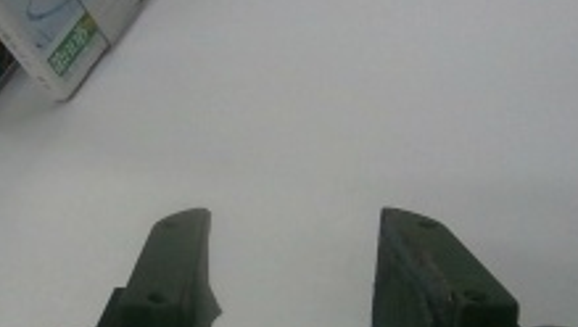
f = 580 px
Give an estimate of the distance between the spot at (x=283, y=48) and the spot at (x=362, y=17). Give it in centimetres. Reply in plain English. Between the spot at (x=283, y=48) and the spot at (x=362, y=17), the distance is 4.2 centimetres.
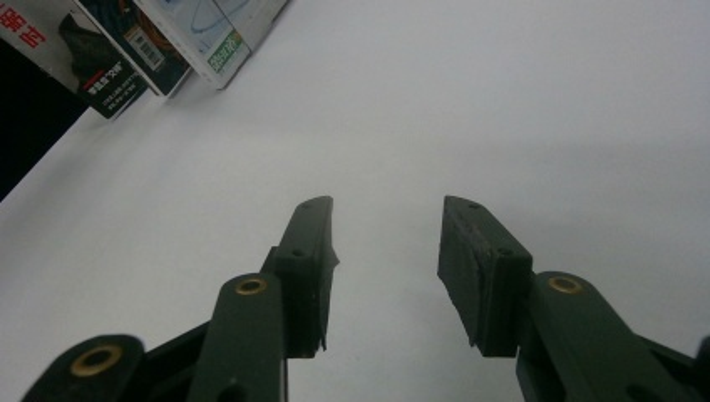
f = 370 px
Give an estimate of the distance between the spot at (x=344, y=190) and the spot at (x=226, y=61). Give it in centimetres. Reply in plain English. Between the spot at (x=344, y=190) and the spot at (x=226, y=61), the distance is 21.2 centimetres.
